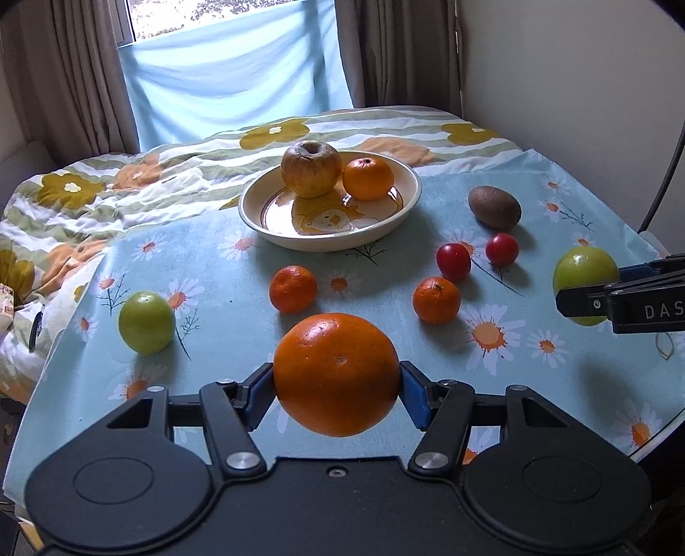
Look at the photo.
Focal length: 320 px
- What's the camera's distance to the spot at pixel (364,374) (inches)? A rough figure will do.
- About 5 in
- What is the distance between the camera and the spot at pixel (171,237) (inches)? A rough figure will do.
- About 14 in
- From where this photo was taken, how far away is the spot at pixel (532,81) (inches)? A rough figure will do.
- About 30 in
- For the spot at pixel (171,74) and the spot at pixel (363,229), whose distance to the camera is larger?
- The spot at pixel (171,74)
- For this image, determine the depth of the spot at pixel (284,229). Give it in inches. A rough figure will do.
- About 13 in
